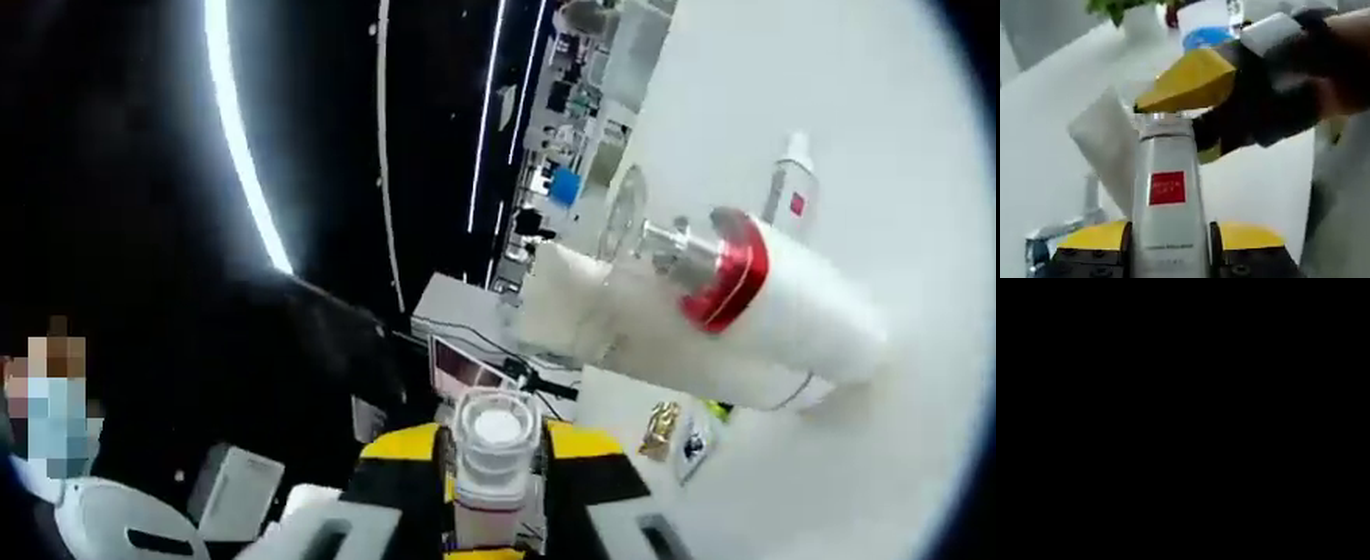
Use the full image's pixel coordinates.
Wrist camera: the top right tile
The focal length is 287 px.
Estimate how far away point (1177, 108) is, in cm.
13.7
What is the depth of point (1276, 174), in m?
0.321
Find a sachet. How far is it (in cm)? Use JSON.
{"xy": [1045, 243], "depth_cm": 31.7}
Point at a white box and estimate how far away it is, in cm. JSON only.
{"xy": [1105, 139], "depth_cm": 19.4}
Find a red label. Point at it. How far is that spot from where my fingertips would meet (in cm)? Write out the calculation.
Where the fingertips would meet: at (1156, 209), depth ~ 12.4 cm
Red label: at (1166, 188), depth ~ 10.6 cm
Ahead = object depth - fingertip depth = 10.6 - 12.4 = -1.8 cm
Right of the fingertips ~ 0.4 cm
Down from the fingertips ~ -1.7 cm
Straight-line distance = sqrt(ahead**2 + right**2 + down**2) = sqrt((-1.8)**2 + 0.4**2 + (-1.7)**2) = 2.5 cm
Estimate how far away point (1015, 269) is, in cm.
28.7
